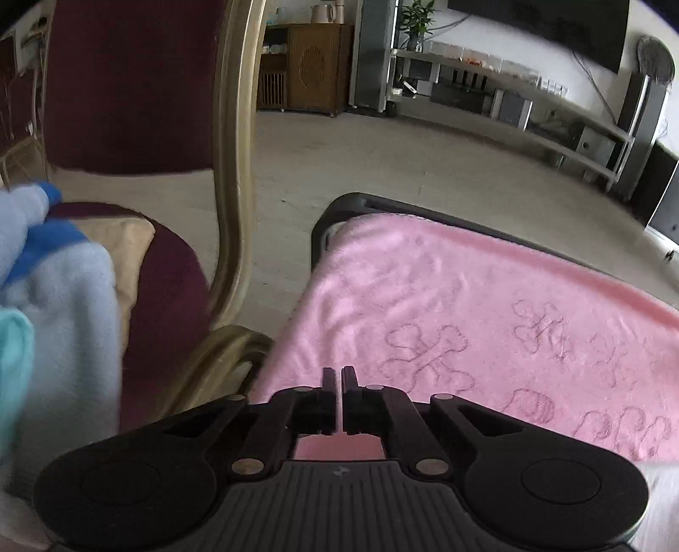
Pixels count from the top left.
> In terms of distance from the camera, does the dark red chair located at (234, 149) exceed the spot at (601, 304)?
no
